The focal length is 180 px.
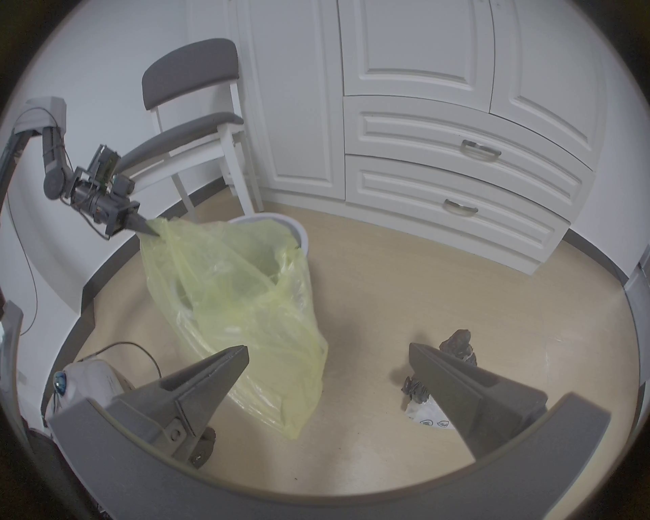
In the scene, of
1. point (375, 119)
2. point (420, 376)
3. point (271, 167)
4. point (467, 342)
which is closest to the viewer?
point (420, 376)

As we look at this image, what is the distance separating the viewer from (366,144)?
0.47 m

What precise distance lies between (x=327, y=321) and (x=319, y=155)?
21.61 inches

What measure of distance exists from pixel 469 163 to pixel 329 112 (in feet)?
1.43

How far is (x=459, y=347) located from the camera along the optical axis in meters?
0.21

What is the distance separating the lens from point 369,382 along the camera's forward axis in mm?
309

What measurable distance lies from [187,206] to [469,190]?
42.96 inches

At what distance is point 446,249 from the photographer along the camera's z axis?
0.56 meters

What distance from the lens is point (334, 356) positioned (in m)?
0.35

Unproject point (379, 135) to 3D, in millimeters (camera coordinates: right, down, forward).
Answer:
(160, -365, 435)

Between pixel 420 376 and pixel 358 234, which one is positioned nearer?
pixel 420 376

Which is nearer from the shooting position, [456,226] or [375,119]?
[375,119]

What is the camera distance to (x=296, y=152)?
60.7 cm

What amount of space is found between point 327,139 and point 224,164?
0.68m

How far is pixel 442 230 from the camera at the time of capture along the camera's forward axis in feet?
1.77

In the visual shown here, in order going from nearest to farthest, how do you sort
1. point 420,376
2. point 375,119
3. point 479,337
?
point 420,376, point 479,337, point 375,119

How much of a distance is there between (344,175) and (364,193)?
0.10 m

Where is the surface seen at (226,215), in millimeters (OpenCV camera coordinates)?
(-519, -239, 839)

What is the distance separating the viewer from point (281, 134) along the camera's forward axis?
581mm

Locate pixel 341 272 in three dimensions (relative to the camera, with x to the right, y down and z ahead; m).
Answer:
(0.050, 0.036, 0.520)

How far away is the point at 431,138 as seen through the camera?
1.211 feet

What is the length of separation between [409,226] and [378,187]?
0.18 meters

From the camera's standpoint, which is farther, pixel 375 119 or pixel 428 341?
pixel 375 119
